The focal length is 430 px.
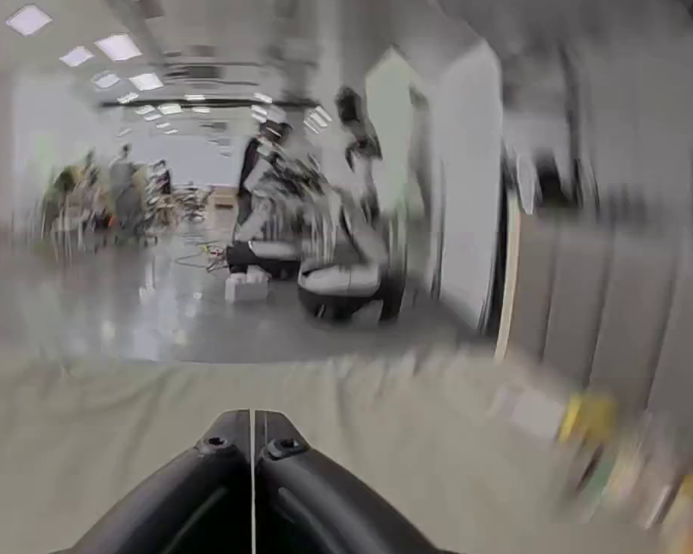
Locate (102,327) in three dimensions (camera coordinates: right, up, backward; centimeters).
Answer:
(-148.9, -34.2, -236.1)

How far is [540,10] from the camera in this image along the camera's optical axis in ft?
3.026

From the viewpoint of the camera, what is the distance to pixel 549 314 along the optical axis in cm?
93.7

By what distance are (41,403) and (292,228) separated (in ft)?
12.001

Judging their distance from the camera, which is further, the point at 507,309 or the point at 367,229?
the point at 367,229

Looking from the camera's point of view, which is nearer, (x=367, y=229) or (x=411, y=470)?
(x=411, y=470)

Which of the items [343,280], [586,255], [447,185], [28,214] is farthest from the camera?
[28,214]

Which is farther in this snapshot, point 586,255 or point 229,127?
point 229,127

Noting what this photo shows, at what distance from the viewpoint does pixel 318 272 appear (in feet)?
9.424

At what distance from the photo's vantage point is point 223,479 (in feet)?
0.272

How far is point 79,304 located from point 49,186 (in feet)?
12.947

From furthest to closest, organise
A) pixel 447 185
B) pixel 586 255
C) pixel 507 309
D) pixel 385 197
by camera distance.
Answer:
1. pixel 385 197
2. pixel 447 185
3. pixel 507 309
4. pixel 586 255

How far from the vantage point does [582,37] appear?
932mm

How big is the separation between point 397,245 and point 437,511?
12.908ft

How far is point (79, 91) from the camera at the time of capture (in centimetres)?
536.4

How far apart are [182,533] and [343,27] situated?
6.587m

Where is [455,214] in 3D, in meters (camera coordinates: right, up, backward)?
(0.833, 0.452, -3.203)

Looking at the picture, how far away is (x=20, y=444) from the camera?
462mm

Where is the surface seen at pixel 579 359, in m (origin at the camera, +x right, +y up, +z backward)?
(0.491, -0.176, -0.827)

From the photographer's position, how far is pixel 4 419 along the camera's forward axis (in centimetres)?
50.2

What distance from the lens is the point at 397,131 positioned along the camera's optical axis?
3.780 metres

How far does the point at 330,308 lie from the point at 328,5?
192.93 inches

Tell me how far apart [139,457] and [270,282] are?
3.304 metres
